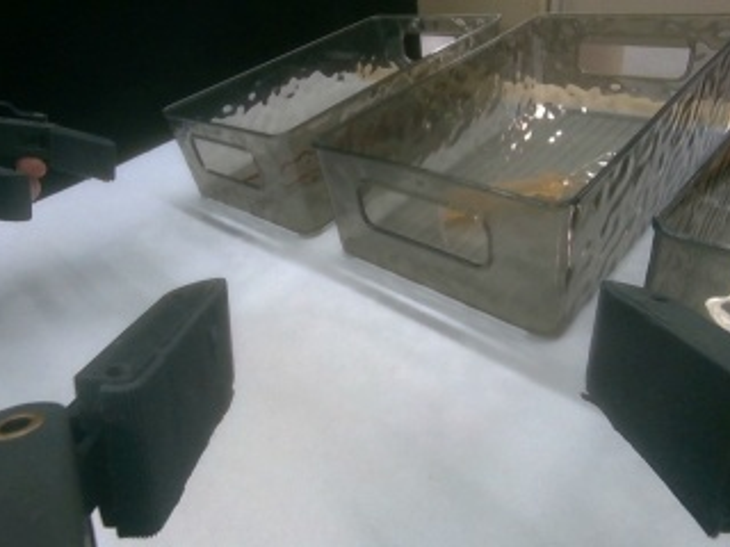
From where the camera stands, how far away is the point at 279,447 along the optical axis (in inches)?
8.58

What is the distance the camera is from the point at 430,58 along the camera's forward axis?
376mm

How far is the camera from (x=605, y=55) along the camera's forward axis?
0.391 metres

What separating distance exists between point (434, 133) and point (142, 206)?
25.9 centimetres

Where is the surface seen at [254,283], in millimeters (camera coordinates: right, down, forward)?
(-71, 7, 317)

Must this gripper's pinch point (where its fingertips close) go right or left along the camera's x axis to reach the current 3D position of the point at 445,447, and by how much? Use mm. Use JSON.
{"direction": "right", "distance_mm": 25}

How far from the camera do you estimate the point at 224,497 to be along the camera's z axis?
20.3 centimetres

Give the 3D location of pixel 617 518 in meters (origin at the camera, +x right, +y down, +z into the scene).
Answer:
(0.088, 0.086, 0.172)

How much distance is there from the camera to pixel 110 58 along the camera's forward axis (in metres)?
0.538

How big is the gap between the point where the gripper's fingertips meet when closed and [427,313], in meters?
0.158

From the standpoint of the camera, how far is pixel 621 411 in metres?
0.087

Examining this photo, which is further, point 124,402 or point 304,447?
point 304,447

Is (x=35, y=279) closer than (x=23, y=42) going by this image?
Yes

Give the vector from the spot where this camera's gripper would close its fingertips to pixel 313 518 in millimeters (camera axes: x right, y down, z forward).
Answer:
(-28, 88, 78)

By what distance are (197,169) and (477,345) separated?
28.0cm

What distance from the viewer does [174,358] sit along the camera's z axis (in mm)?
71

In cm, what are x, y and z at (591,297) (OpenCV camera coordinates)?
(11.6, 1.2, 25.3)

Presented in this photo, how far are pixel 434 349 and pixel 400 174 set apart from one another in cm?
8.8

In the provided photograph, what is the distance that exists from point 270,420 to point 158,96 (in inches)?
19.07

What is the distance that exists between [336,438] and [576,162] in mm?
262

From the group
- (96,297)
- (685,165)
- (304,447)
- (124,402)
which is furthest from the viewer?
(96,297)

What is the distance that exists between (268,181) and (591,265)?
0.209 m

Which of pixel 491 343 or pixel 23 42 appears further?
pixel 23 42

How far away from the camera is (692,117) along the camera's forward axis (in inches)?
10.93

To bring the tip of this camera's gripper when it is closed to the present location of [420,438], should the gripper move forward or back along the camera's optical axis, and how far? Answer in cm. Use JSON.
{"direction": "forward", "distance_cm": 9.7}

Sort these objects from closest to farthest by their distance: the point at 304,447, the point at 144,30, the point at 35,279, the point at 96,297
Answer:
the point at 304,447
the point at 96,297
the point at 35,279
the point at 144,30

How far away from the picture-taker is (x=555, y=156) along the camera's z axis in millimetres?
369
